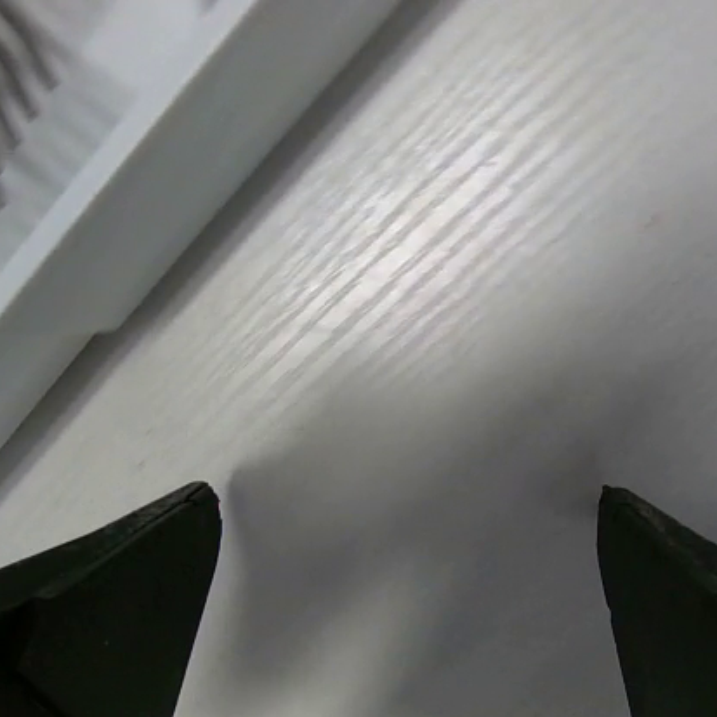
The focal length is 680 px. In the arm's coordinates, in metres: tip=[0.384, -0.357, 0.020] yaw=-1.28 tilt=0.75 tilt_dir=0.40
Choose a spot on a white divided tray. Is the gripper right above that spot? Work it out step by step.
White divided tray: at (174, 96)
Going straight down, the gripper lands at: (408, 493)
Error right in the picture ~ -0.030 m
Error up in the picture ~ 0.073 m
Picture right, in the arm's axes = (cos(yaw), sin(yaw)) = (cos(-1.28), sin(-1.28)) = (0.287, -0.958)
Picture up, in the arm's axes = (-sin(yaw), cos(yaw)) = (0.958, 0.287)
Move = error right * picture right + error up * picture up = -0.030 * (0.287, -0.958) + 0.073 * (0.958, 0.287) = (0.061, 0.050) m
Target = tip + move = (0.384, -0.357) + (0.061, 0.050) = (0.445, -0.307) m
Distance to move = sqrt(0.061**2 + 0.050**2) = 0.079 m
Lined up (within 0.02 m)? 0.079 >= 0.02, so no
